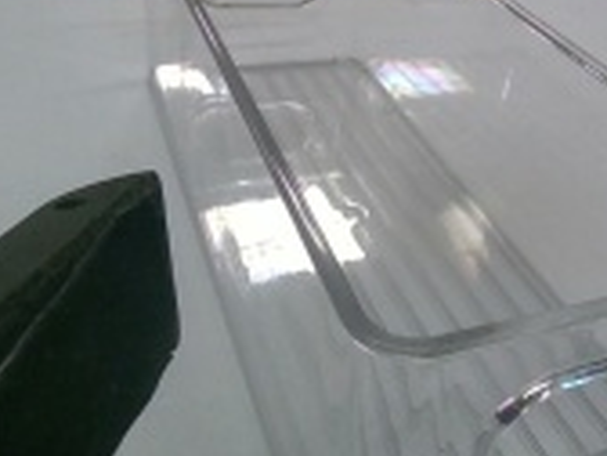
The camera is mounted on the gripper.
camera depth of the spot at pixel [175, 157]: 287 millimeters
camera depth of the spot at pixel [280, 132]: 310 millimeters
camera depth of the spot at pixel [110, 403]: 87 millimeters
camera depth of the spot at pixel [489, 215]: 265 millimeters
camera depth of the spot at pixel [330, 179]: 285 millimeters
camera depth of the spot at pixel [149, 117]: 321 millimeters
